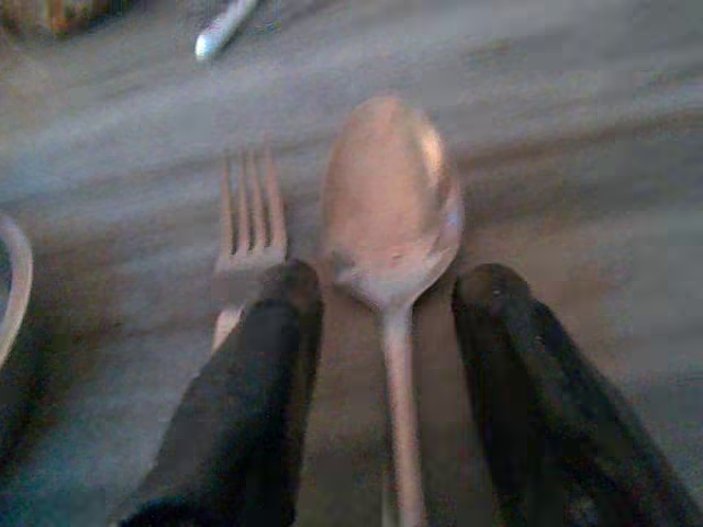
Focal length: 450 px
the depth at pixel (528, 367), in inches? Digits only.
2.7
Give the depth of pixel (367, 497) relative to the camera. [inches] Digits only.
3.4
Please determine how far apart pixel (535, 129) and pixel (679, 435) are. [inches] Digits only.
4.0
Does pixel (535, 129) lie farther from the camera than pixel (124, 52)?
nope
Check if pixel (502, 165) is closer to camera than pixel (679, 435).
nope
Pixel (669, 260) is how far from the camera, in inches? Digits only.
4.2
